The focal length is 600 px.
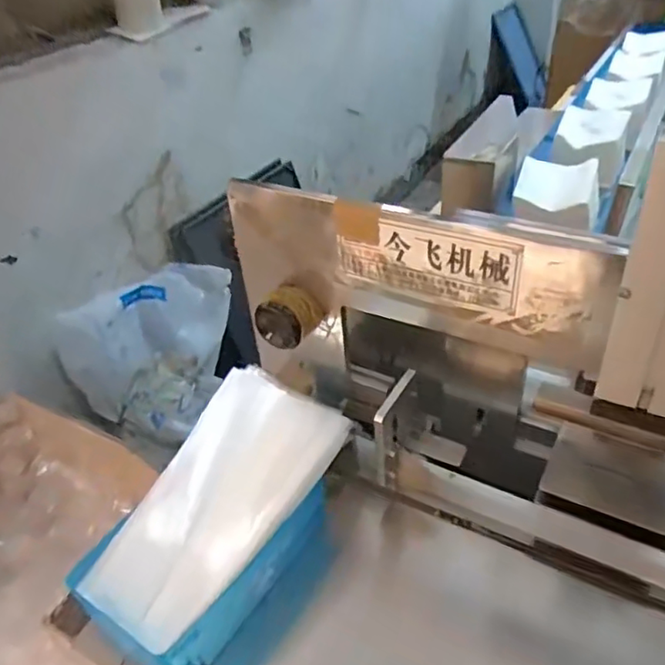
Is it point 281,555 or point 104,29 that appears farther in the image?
point 104,29

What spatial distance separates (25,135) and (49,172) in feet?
0.33

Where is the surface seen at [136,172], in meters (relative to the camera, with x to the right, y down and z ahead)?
(-0.497, -0.404, 1.522)

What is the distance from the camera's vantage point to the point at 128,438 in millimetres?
1378

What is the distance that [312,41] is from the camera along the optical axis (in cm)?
200.5

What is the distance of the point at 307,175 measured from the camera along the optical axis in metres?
2.12

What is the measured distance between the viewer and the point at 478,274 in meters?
0.44

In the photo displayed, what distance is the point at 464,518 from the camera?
2.008 ft

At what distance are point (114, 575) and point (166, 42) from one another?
137.4 cm

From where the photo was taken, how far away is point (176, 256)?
168.3 centimetres

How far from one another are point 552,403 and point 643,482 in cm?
16.4

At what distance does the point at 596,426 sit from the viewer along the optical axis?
1.433 feet

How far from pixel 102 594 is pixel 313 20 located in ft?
6.37

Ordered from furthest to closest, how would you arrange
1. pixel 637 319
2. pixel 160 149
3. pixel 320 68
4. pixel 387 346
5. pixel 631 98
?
1. pixel 320 68
2. pixel 160 149
3. pixel 631 98
4. pixel 387 346
5. pixel 637 319

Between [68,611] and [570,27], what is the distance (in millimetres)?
2716

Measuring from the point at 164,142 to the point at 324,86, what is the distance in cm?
81.6

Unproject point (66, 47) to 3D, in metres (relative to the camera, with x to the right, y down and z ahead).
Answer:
(-0.587, -0.630, 1.328)

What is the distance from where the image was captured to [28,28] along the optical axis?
1.27 meters

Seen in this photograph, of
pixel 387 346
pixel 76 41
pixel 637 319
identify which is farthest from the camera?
pixel 76 41

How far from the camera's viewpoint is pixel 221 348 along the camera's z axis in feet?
5.12

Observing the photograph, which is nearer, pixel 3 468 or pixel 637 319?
pixel 637 319

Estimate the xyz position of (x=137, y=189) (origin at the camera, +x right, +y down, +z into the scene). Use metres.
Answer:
(-0.496, -0.363, 1.529)

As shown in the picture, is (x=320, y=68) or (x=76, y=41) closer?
(x=76, y=41)
